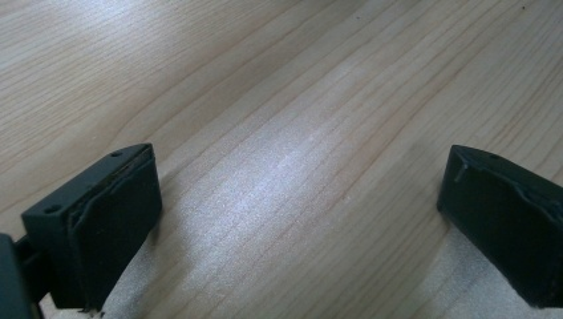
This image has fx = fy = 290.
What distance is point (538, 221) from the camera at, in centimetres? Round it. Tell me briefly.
Approximately 6 centimeters.

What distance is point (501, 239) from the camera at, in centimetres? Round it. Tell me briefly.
Approximately 7 centimeters.

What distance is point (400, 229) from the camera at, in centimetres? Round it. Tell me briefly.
Approximately 9 centimeters.

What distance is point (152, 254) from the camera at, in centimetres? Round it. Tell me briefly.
Approximately 9 centimeters.

